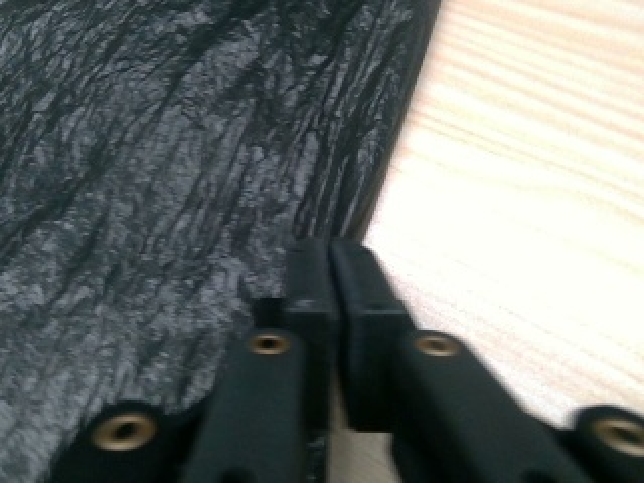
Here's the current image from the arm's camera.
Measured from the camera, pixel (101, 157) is 13.0 cm away.
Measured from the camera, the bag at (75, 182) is 12.6 cm away.
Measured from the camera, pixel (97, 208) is 12.0 cm away.
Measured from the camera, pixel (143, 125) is 13.6 cm away.
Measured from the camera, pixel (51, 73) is 15.2 cm away.
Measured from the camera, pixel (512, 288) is 11.8 cm away.
